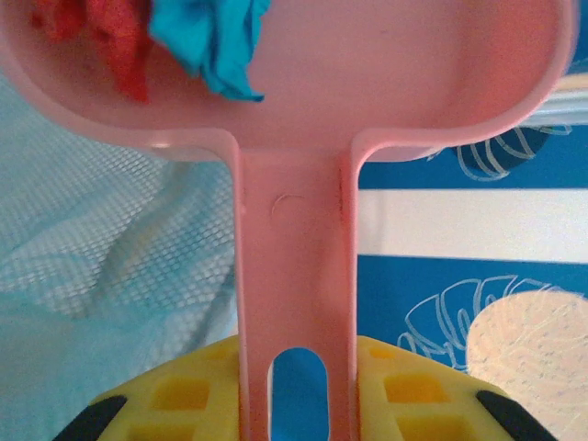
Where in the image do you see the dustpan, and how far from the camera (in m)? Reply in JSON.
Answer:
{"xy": [386, 64], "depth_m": 0.114}

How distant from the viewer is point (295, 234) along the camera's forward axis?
0.08 meters

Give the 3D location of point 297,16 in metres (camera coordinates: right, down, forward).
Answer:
(0.001, -0.066, 0.116)

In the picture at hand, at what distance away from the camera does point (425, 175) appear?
0.60 metres

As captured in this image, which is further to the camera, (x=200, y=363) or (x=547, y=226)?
(x=547, y=226)

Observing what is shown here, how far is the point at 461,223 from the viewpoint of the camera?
0.58m

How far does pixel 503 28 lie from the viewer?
0.10m

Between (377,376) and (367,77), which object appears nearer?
(377,376)

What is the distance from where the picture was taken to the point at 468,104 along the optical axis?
0.351ft

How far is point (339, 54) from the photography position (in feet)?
0.38

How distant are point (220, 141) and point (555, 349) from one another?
650 millimetres

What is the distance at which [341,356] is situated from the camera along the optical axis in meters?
0.08

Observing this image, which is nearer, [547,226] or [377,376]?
[377,376]

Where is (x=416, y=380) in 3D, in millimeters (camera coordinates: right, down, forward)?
(25, 33, 73)

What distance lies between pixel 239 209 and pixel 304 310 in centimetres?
2.7

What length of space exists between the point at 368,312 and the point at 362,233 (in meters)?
0.13

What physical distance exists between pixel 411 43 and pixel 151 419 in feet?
0.40

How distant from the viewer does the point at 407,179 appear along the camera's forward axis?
607mm
